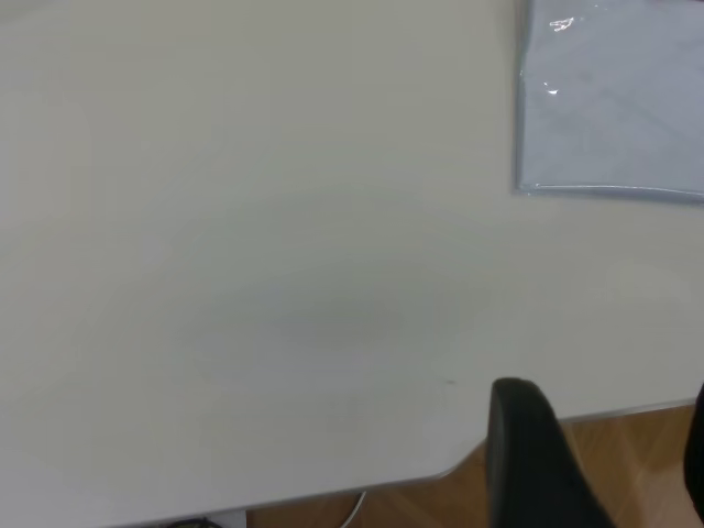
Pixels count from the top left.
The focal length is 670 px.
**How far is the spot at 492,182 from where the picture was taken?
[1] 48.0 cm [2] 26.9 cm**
[1]

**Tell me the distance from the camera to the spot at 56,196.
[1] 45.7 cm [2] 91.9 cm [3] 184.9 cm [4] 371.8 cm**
[1]

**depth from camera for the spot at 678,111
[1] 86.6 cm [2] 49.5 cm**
[2]

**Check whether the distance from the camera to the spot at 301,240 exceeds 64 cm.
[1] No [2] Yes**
[1]

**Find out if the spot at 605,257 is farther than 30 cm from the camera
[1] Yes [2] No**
[1]

